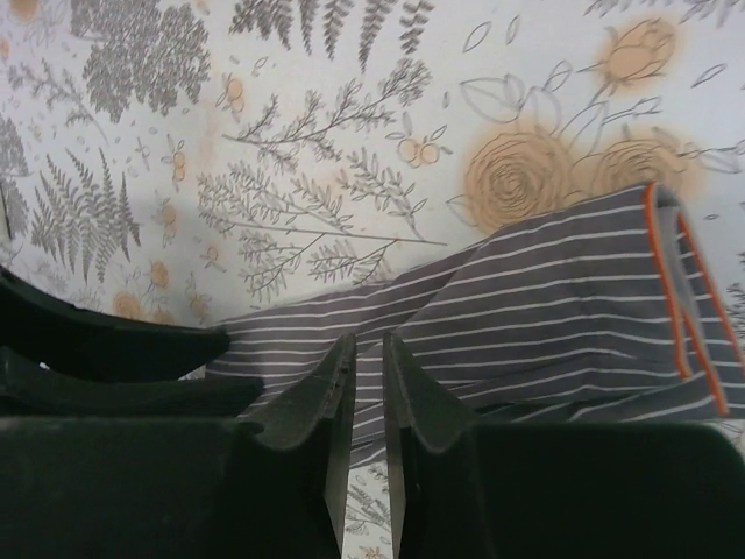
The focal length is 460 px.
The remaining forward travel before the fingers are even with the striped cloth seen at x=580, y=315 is 1.7 centimetres.
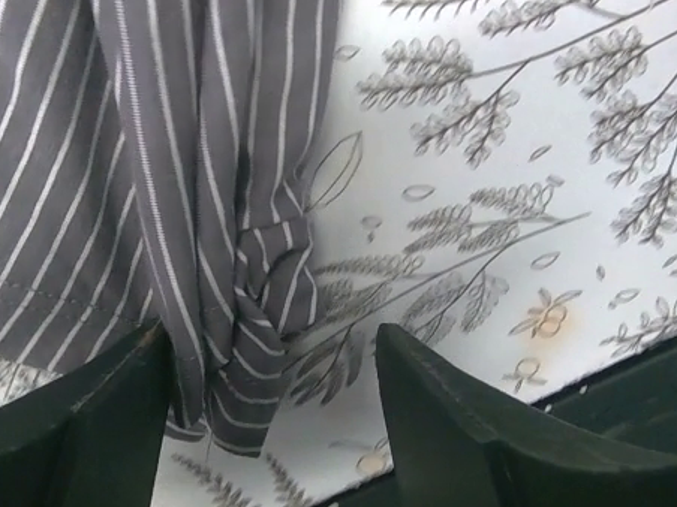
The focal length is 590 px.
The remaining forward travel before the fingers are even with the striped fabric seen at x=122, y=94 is 1.1 centimetres.
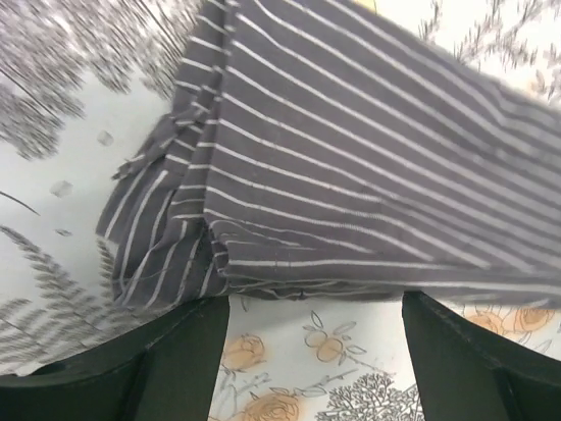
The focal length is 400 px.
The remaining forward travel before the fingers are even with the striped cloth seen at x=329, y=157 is 3.5 centimetres.
